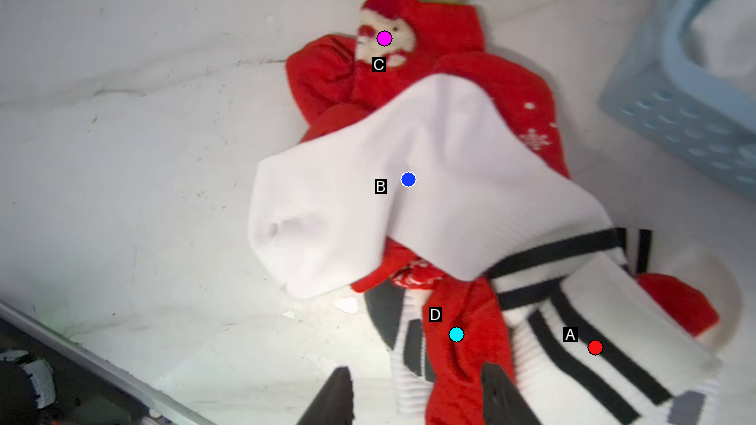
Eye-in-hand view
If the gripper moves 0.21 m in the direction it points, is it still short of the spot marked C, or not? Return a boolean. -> False
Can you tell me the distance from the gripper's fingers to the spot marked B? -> 0.094 m.
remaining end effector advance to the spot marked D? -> 0.064 m.
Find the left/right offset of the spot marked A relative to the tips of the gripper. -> Right by 0.088 m.
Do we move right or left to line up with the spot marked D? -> Right.
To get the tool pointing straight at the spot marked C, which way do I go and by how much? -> Left by 0.021 m and up by 0.092 m.
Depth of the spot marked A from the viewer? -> 0.150 m.
